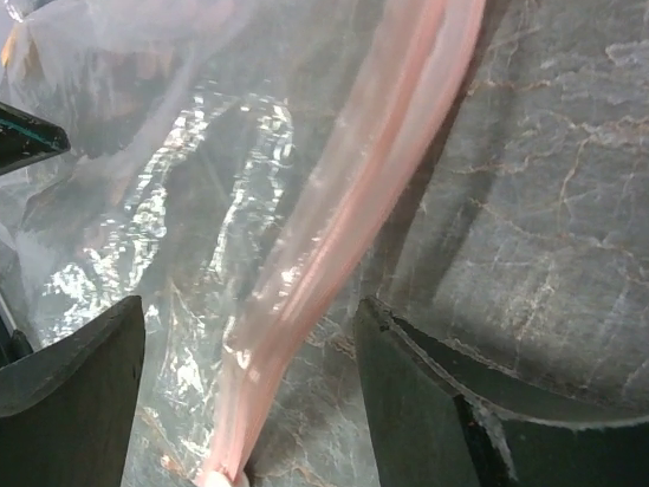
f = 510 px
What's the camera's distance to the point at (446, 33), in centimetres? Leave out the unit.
17.6
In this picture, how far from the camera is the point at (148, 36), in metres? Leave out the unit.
0.309
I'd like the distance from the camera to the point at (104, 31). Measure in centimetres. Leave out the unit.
35.1
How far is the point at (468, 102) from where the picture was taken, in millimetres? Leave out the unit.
167
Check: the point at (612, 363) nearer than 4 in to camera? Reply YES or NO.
NO
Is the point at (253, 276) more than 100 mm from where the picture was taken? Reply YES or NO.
YES
